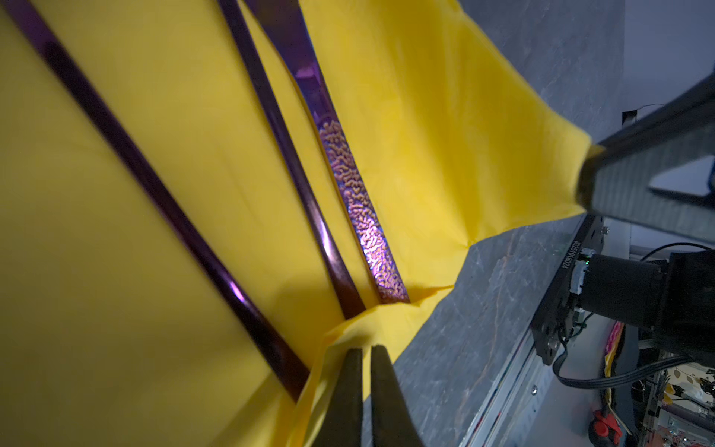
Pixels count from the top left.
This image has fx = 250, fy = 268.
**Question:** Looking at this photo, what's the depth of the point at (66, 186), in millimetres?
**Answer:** The depth is 56 millimetres.

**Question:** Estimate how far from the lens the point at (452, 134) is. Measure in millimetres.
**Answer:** Roughly 99 millimetres from the viewpoint.

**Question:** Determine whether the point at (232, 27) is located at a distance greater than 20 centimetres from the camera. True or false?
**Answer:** false

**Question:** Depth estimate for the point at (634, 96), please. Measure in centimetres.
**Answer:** About 39.6 centimetres.

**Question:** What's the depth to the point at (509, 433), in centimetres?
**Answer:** Roughly 24.3 centimetres.

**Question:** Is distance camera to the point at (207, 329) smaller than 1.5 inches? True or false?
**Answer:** false

